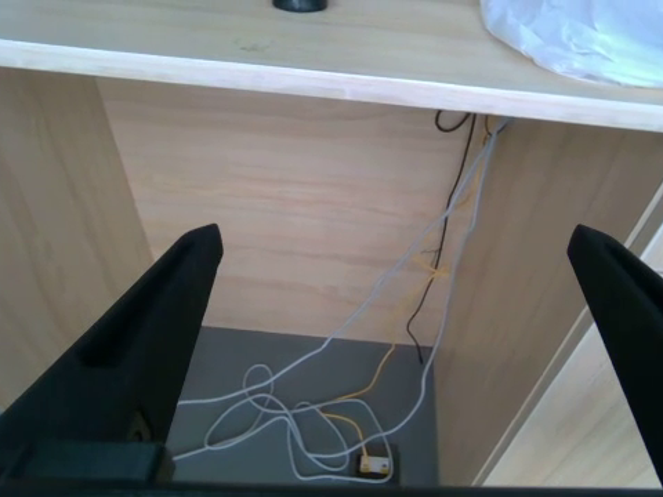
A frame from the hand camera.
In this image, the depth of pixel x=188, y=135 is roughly 93.0 cm.
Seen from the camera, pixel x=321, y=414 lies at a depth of 117.0 cm.
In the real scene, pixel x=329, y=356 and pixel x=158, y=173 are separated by 64.8 cm, point to point.
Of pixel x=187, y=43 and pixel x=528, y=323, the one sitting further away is pixel x=528, y=323.
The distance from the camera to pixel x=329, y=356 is 127.9 cm.
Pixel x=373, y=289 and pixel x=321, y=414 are 34.8 cm apart.
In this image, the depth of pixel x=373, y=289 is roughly 116.6 cm.
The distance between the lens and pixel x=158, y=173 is 100.0 cm.
